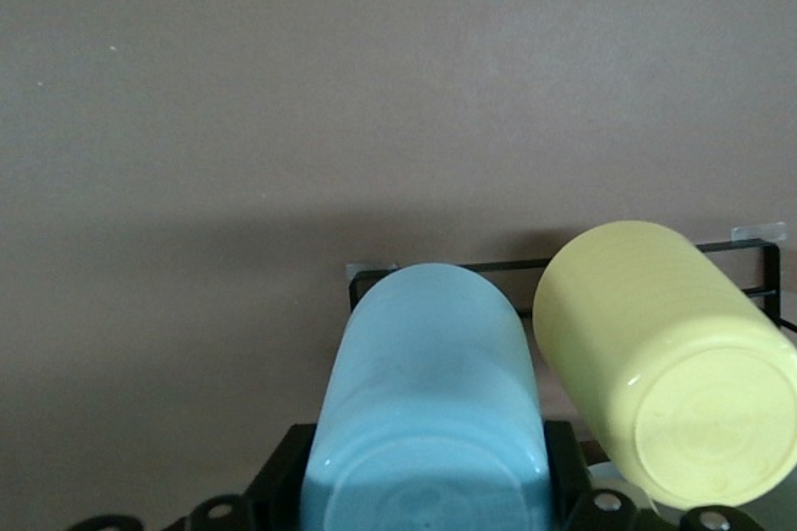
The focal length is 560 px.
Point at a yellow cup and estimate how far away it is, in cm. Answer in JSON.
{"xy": [673, 360], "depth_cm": 14.0}
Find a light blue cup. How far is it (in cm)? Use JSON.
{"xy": [427, 426], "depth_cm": 12.0}
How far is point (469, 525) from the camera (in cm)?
12.1
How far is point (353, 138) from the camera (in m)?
0.287
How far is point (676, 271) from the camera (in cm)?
16.7
